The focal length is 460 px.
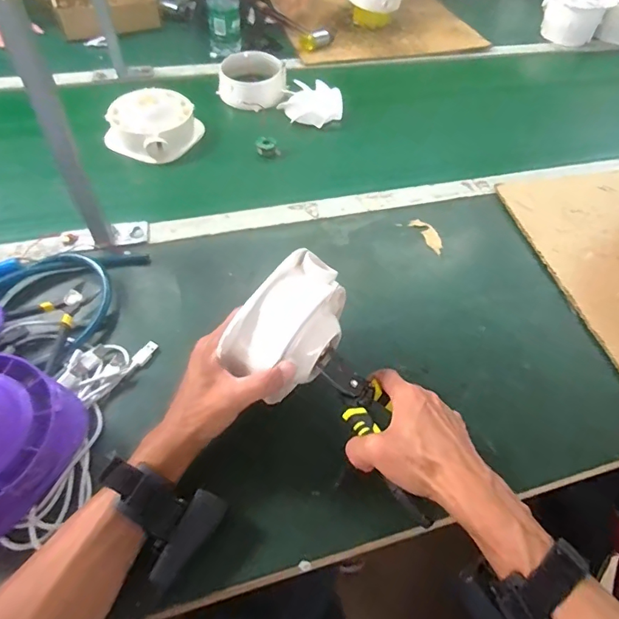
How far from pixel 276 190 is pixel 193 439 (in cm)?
45.0

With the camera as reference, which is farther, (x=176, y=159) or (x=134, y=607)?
(x=176, y=159)

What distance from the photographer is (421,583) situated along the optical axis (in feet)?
3.398

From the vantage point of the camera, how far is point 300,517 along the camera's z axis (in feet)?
1.434

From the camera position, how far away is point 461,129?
81.4 centimetres

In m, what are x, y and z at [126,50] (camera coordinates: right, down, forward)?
(-0.405, -0.580, 0.969)

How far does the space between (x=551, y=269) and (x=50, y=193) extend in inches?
28.46

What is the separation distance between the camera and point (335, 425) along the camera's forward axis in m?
0.462

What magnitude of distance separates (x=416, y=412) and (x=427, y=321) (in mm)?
182

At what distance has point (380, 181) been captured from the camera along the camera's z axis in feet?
2.451

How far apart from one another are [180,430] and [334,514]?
0.156m

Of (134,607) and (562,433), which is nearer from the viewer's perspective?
(134,607)

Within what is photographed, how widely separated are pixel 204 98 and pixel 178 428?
705mm

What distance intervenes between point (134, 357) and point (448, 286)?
0.380 meters

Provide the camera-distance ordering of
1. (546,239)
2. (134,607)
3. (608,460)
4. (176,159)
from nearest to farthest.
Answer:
1. (134,607)
2. (608,460)
3. (546,239)
4. (176,159)

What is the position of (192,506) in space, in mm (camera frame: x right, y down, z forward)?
(-93, 154, 406)

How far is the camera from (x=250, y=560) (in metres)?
0.420

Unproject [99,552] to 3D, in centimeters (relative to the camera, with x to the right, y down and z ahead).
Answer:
(-14.9, 16.9, 36.8)

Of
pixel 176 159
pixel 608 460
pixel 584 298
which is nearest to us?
pixel 608 460

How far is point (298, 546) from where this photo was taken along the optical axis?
42.9cm

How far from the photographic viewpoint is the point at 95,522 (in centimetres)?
37.6

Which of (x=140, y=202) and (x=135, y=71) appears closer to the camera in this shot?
(x=140, y=202)

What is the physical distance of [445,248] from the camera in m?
0.627
